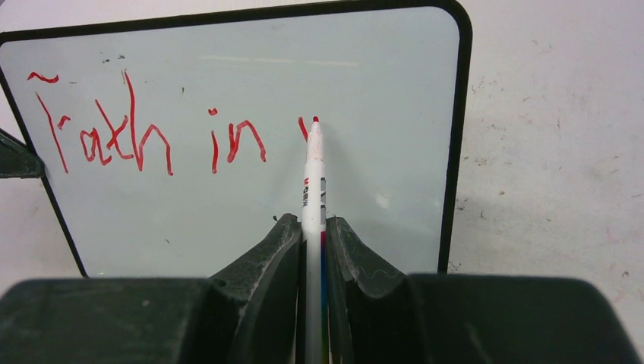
If I'm looking through this camera, how far away is the white red-tipped marker near <313, 174>? [cm] Digits only. -> 14.5
Distance of the spot at pixel <365, 64> from the lens? [cm] Digits only. -> 17.0
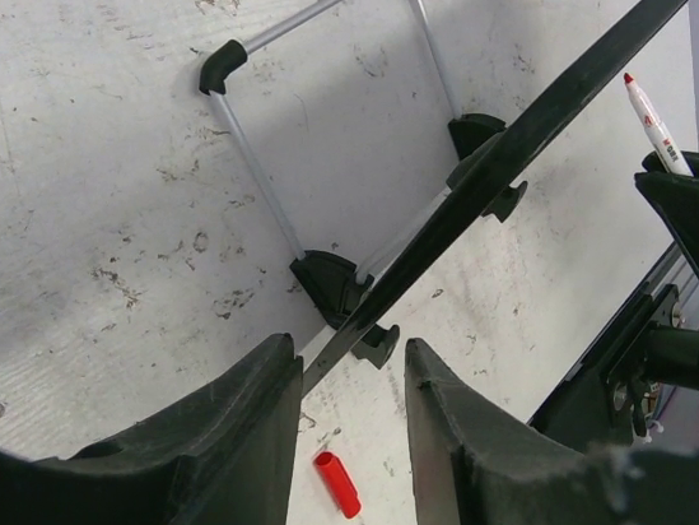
If I'm looking through this camera, how far away is the cap near <336, 482>? [cm] Digits only. -> 29.6
Distance of the spot at pixel <157, 80> from the lens? [cm] Digits only. -> 22.7
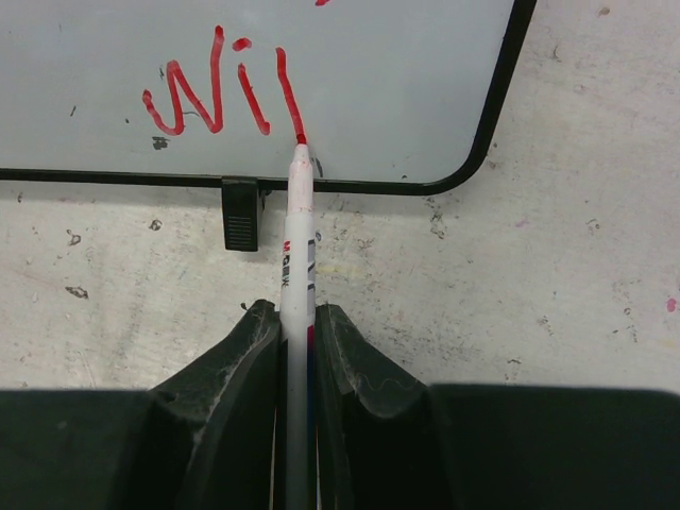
If I'm looking through this camera, how far away is the red marker near <296, 228>? [cm] Digits only. -> 14.0
Distance of the spot at pixel <437, 374> from the lens? [cm] Digits only. -> 19.3
